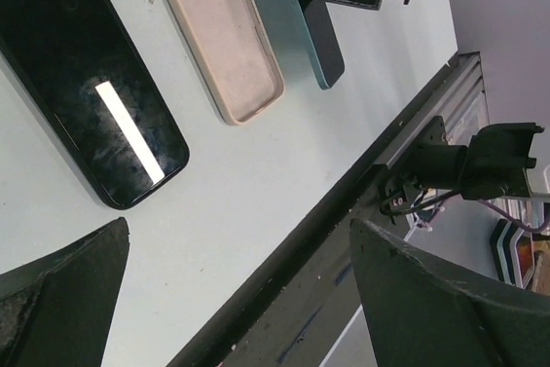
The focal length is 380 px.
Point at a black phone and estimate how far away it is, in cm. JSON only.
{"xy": [55, 26], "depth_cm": 23.0}
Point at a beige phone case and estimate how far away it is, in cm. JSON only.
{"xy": [217, 17], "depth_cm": 31.7}
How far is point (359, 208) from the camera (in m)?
0.47
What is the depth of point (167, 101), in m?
0.29
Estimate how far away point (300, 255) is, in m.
0.41
